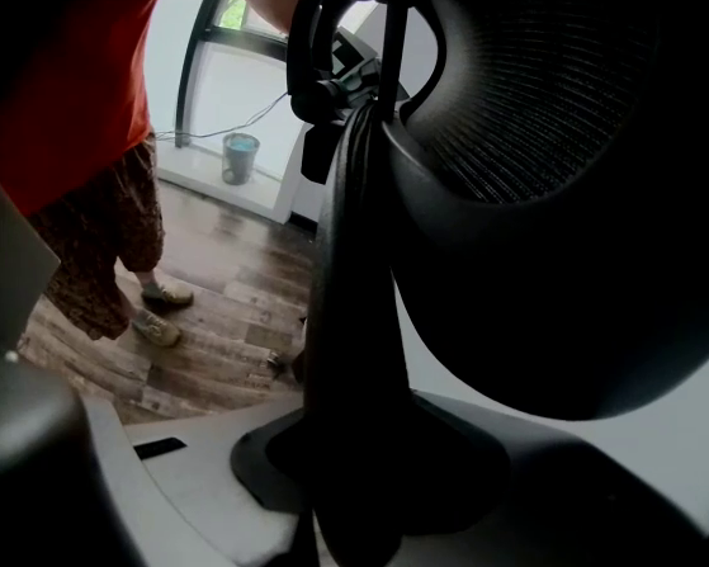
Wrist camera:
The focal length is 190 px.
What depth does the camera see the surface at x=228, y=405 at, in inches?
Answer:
Depth: 25.9 inches.
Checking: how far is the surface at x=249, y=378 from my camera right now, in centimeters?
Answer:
The depth is 75.9 centimeters.
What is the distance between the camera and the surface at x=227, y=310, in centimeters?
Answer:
Approximately 85.4 centimeters.
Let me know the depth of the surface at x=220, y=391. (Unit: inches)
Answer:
Roughly 26.4 inches.
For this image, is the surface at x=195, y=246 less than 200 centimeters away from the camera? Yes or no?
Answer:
Yes.
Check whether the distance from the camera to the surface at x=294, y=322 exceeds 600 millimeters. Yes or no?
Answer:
Yes.
